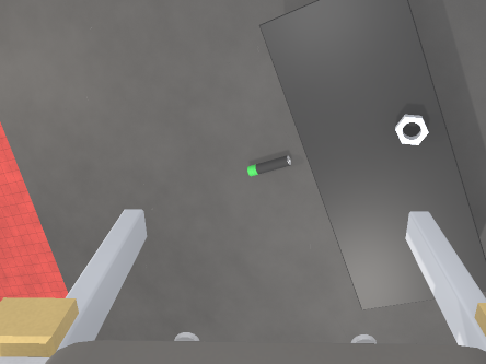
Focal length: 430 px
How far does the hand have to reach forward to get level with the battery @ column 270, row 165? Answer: About 254 millimeters.
